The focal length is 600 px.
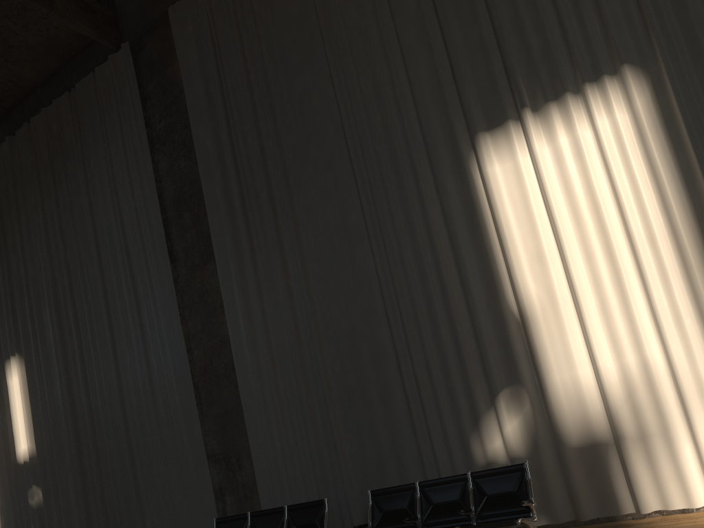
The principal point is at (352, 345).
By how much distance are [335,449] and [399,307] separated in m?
2.02

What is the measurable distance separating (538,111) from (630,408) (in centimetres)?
332

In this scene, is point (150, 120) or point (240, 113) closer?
point (240, 113)

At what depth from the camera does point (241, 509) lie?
28.8 ft

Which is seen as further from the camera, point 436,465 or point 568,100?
point 436,465

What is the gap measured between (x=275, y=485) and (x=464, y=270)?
3849 mm

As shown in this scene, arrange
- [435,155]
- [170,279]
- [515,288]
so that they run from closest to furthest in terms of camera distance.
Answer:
[515,288] < [435,155] < [170,279]

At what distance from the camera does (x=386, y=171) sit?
7489 millimetres

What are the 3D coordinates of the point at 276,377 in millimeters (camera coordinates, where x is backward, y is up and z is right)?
(-8292, -431, -1033)

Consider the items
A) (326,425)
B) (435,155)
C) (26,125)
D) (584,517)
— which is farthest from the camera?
(26,125)

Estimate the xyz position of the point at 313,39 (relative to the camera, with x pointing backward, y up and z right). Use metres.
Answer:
(-8.14, 4.13, -0.52)

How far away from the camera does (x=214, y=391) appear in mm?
9131

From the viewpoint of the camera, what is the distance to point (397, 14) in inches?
294

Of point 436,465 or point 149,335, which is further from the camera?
point 149,335

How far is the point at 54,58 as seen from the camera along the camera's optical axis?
435 inches

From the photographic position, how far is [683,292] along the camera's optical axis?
5817mm

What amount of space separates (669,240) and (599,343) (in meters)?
1.18

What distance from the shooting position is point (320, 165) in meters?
8.00

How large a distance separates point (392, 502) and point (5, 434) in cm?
882

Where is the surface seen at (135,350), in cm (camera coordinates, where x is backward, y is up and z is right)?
(-978, -7, -350)

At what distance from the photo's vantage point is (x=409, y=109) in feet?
24.3

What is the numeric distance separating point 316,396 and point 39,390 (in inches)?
240

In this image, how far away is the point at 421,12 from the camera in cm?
730
